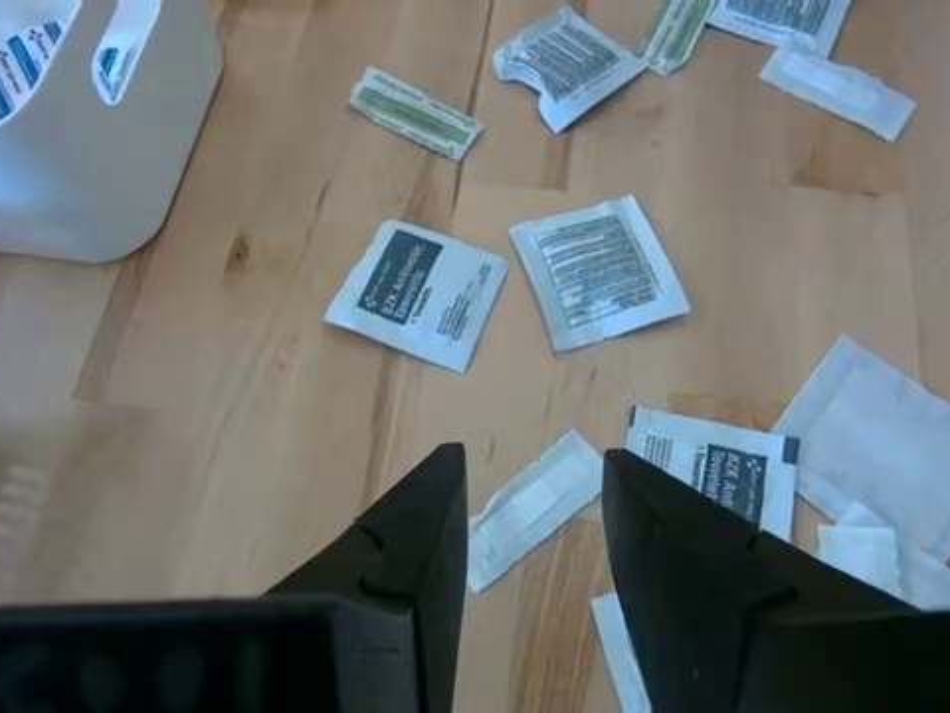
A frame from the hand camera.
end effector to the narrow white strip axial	88 millimeters
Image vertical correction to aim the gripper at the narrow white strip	down
